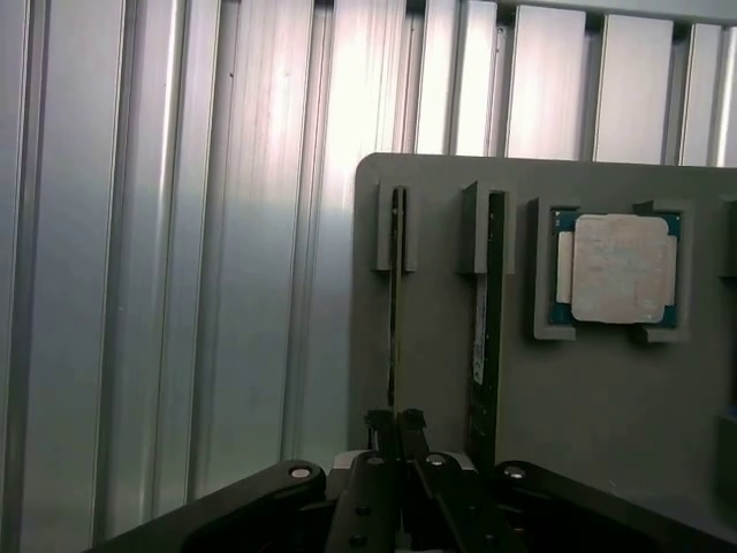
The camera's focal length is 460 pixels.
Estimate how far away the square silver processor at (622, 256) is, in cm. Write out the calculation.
Real span ~ 4.3 cm
Edges: (622, 216), (622, 323)
Span in the image = 323 - 216 = 107 px
Distance = focal length * real span / span in the image = 460 * 4.3 / 107 = 18.5 cm
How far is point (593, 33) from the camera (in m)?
0.200
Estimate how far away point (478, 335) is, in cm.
18.4
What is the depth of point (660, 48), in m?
0.199
